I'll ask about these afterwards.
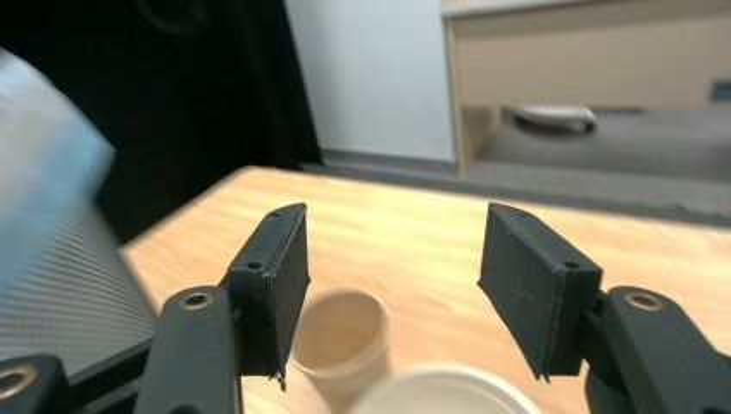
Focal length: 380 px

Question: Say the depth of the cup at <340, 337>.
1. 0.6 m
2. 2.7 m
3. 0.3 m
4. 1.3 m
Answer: 3.

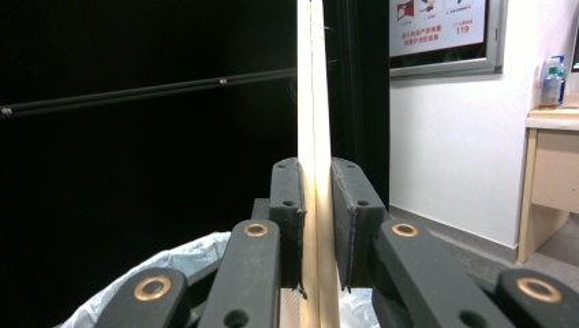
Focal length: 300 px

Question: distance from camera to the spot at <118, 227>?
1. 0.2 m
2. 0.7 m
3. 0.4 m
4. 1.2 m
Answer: 4.

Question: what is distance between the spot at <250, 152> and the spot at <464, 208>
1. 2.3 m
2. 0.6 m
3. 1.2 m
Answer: 3.

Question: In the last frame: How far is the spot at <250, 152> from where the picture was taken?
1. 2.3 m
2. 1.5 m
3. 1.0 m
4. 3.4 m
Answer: 2.

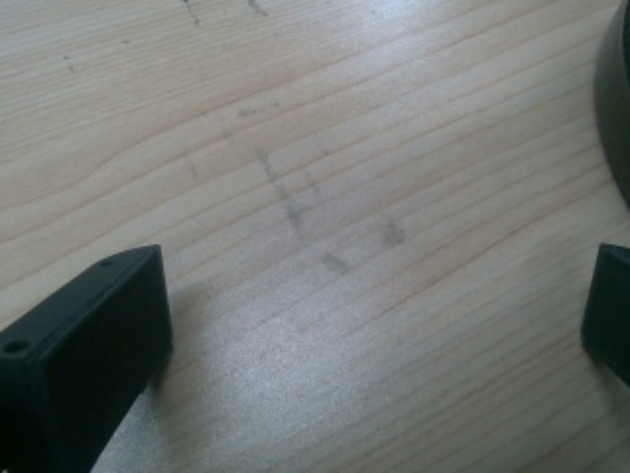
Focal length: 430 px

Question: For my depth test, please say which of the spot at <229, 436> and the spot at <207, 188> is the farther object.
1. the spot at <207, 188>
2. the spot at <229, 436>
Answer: 1.

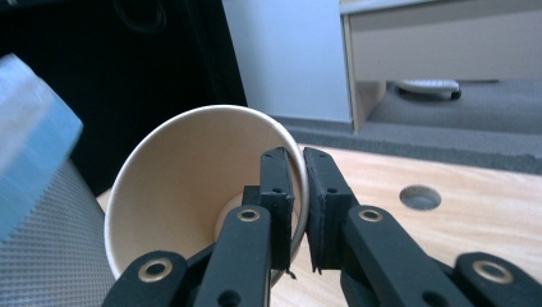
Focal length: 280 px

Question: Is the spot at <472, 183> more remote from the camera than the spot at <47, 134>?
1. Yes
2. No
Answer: 1.

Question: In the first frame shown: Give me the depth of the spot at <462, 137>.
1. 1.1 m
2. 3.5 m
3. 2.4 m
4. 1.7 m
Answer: 4.

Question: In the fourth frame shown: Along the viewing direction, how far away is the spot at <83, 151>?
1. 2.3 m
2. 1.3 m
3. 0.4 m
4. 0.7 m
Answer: 2.

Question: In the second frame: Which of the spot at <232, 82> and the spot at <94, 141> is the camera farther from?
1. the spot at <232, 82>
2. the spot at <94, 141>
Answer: 1.

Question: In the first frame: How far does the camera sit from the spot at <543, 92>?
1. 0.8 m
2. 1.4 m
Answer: 2.

